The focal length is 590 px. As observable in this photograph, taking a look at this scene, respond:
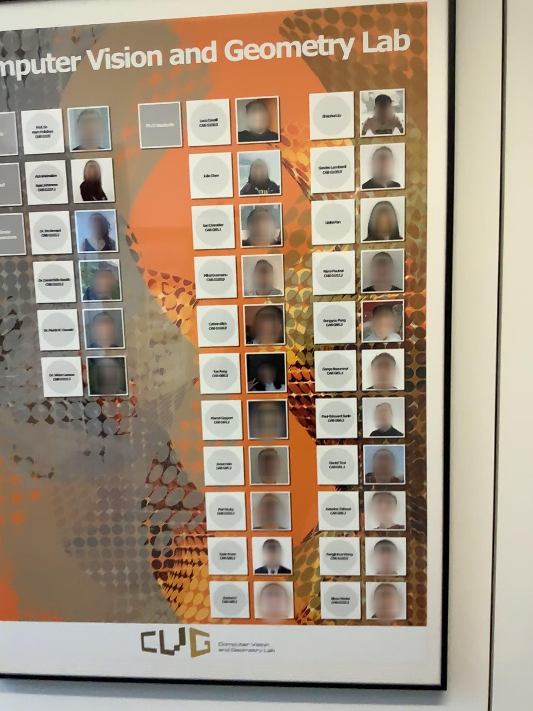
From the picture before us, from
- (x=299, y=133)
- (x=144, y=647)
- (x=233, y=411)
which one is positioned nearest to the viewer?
(x=299, y=133)

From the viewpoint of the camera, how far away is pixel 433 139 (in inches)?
39.6

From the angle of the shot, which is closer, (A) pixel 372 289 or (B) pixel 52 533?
(A) pixel 372 289

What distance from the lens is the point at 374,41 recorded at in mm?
997

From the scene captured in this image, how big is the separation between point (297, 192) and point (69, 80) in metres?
0.45

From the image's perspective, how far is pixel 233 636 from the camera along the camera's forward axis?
1152mm

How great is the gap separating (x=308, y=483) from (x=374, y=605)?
0.89 feet

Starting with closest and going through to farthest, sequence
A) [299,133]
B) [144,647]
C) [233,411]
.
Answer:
1. [299,133]
2. [233,411]
3. [144,647]

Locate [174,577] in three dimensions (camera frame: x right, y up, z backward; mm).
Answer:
(-175, -444, -1145)

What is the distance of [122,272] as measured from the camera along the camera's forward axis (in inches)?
42.4

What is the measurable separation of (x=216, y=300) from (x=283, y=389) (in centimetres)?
20

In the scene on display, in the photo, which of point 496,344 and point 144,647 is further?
point 144,647

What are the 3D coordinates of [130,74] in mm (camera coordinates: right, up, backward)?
(-236, 476, -1035)

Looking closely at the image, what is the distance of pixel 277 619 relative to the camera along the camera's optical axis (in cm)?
114

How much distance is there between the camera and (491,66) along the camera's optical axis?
3.31 feet

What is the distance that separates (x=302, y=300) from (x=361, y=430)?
0.86 ft

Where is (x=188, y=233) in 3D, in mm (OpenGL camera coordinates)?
(-137, 204, -1058)

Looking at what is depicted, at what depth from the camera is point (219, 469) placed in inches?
43.7

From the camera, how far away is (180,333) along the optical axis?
42.6 inches

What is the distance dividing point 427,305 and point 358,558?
1.60 ft

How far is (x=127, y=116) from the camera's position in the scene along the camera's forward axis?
104 cm

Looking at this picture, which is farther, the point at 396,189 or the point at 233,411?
the point at 233,411

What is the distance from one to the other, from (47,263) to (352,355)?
0.58 metres
